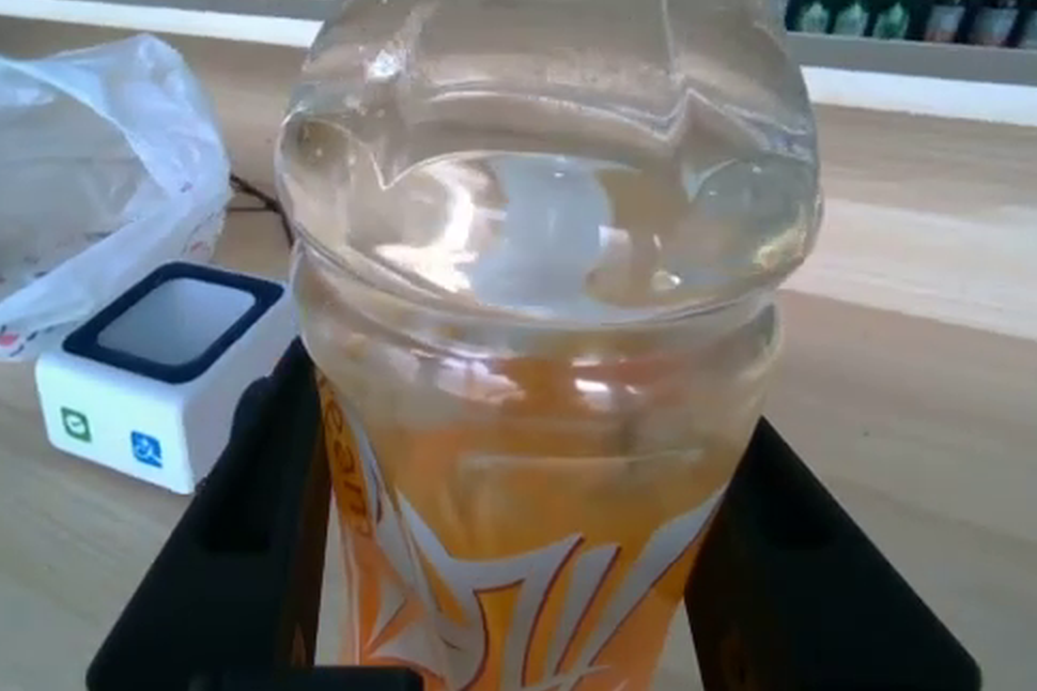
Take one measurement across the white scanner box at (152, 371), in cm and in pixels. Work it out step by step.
True size ≈ 13.0 cm
Opposite edges: (96, 461), (216, 269)
Apparent size = √((216 − 96)² + (461 − 269)²) = 226 px
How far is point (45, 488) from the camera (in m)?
0.37
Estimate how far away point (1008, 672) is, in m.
0.30
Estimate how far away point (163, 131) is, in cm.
52.6
